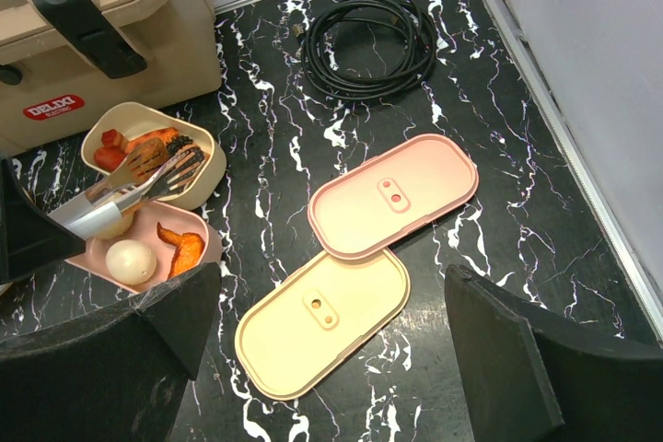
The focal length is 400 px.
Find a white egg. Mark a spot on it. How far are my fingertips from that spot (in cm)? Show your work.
Where the fingertips would meet: at (328, 272), depth ≈ 14.9 cm
White egg: at (130, 258), depth ≈ 42.8 cm
Forward = object depth - fingertip depth = 42.8 - 14.9 = 27.9 cm
Right of the fingertips ≈ -22.9 cm
Down from the fingertips ≈ 1.8 cm
Total distance = sqrt(forward^2 + right^2 + down^2) = sqrt(27.9^2 + (-22.9)^2 + 1.8^2) = 36.1 cm
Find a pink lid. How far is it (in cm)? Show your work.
Position in the image: (412, 183)
Edge pixels: (317, 236), (464, 155)
Size in pixels = sqrt((464 - 317)^2 + (236 - 155)^2) = 168 px
True size ≈ 18.7 cm
Distance from the camera = focal length * true size / size in pixels = 400 * 18.7 / 168 = 44.5 cm
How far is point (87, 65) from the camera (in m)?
0.463
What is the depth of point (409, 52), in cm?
49.9
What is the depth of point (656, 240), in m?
0.366
